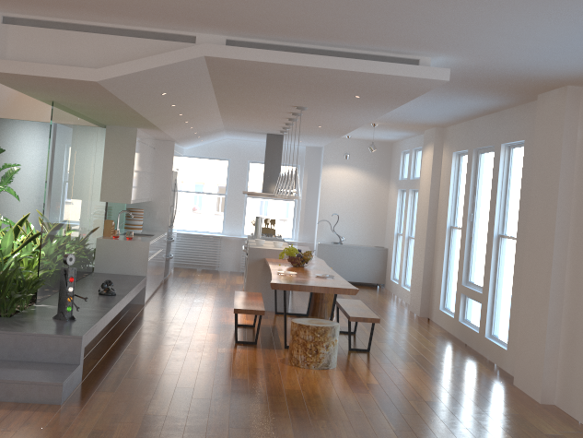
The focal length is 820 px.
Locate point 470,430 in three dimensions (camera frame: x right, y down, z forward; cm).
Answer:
(130, 153, 591)

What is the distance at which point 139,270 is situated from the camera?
10.7 m

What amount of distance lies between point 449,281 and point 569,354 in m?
4.22

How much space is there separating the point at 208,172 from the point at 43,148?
5.00 metres

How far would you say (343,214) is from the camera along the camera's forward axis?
607 inches

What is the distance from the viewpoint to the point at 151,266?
36.6ft

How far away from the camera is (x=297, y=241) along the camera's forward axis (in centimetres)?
1591

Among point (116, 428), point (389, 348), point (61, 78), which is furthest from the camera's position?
point (389, 348)

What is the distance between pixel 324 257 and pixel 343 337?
5586 mm

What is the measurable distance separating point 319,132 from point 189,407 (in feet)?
21.8

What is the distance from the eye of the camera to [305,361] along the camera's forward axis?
7.57 metres

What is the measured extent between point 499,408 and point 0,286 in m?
4.24

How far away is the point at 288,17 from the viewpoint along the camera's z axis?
16.9ft

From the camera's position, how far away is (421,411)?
6.33 m

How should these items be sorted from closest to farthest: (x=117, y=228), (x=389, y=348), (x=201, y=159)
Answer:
(x=389, y=348), (x=117, y=228), (x=201, y=159)

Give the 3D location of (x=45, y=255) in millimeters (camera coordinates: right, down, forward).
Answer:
(-2342, 349, 7927)

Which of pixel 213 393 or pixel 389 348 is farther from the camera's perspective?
pixel 389 348

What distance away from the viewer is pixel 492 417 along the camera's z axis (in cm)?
632

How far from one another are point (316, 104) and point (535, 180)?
2352 millimetres

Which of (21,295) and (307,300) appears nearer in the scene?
(21,295)

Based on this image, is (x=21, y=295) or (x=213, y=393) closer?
(x=213, y=393)

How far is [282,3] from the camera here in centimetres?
478

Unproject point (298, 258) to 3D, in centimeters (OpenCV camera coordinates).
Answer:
(9, 48, 991)
